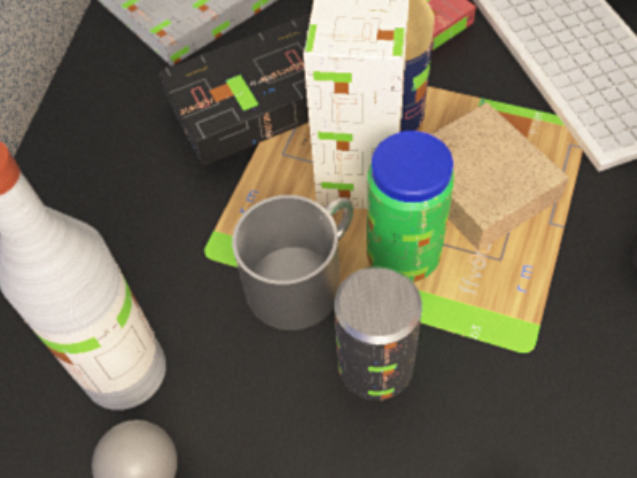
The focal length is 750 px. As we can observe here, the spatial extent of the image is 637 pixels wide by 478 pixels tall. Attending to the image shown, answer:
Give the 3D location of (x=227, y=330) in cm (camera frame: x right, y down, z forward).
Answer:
(-8.4, 8.5, 69.3)

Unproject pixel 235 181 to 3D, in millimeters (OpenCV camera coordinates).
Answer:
(-87, -60, 787)

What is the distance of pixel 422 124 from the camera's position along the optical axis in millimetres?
802

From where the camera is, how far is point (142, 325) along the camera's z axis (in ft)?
1.980

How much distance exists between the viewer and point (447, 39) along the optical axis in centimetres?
88.2

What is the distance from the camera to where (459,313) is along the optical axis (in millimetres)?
691

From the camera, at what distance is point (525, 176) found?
2.376 ft

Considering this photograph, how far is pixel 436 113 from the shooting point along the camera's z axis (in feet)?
2.699

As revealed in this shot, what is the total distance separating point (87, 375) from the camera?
1.942 feet

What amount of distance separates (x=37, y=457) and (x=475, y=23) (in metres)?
0.664

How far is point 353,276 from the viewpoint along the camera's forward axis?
1.897 ft

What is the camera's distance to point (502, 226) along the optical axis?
714mm

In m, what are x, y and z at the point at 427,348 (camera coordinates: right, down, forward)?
(0.097, 0.098, 0.674)
